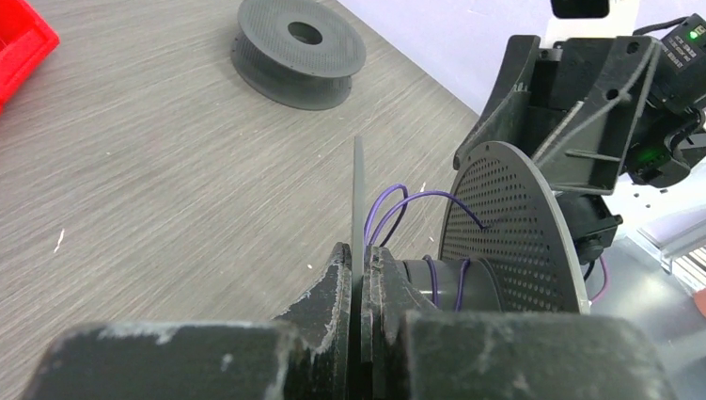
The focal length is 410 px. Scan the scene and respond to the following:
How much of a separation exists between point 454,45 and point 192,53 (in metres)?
0.49

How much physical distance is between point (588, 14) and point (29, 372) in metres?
0.49

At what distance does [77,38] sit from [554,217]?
611mm

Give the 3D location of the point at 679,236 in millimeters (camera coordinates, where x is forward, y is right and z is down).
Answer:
(763, 643, 72)

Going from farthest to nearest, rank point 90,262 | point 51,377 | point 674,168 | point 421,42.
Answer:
point 421,42
point 90,262
point 674,168
point 51,377

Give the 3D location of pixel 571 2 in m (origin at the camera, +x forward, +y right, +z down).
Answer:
(0.279, 0.155, -0.140)

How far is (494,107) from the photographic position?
0.932 ft

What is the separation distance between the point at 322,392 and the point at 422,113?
71.9 centimetres

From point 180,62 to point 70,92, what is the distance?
0.14 m

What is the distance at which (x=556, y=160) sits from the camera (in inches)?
9.15

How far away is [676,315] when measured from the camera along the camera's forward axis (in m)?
0.68

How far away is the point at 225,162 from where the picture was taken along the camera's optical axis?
20.03 inches

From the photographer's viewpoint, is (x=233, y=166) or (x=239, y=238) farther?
(x=233, y=166)

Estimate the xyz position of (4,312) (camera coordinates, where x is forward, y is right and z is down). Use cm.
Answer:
(34.0, -28.3, 9.2)

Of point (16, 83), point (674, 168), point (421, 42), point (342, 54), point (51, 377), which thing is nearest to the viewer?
point (51, 377)

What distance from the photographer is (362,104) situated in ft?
2.24

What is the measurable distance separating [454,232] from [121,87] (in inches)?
18.34

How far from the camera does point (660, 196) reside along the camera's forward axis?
465 millimetres

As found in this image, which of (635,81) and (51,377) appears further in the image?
(635,81)

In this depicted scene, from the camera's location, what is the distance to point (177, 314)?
38.7 cm

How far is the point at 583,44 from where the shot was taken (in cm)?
27.5

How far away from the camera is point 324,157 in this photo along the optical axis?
0.58 metres

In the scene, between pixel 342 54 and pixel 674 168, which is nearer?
pixel 674 168
